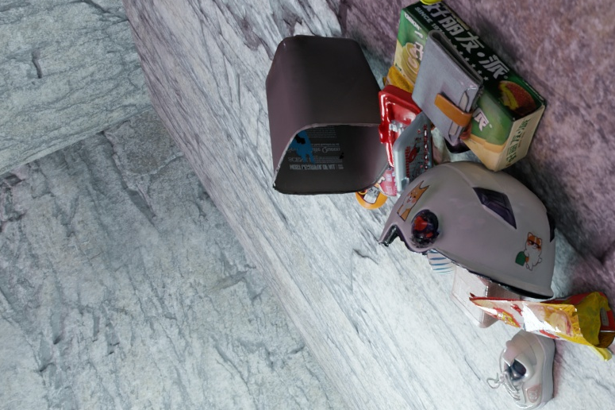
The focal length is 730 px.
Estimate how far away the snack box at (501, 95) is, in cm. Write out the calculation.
Edge pixels: (398, 27), (532, 140)
Real size ≈ 24.0 cm
Size in pixels = √((532 - 398)² + (140 - 27)²) = 175 px
Depth = focal length × real size / size in pixels = 730 × 24.0 / 175 = 100.1 cm
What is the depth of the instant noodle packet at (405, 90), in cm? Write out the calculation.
Edge pixels: (389, 69), (409, 124)
Real size ≈ 9.3 cm
Size in pixels = √((409 - 389)² + (124 - 69)²) = 59 px
Depth = focal length × real size / size in pixels = 730 × 9.3 / 59 = 115.1 cm
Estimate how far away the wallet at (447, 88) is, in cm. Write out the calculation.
Edge pixels: (430, 31), (456, 144)
Real size ≈ 15.1 cm
Size in pixels = √((456 - 430)² + (144 - 31)²) = 116 px
Depth = focal length × real size / size in pixels = 730 × 15.1 / 116 = 95.0 cm
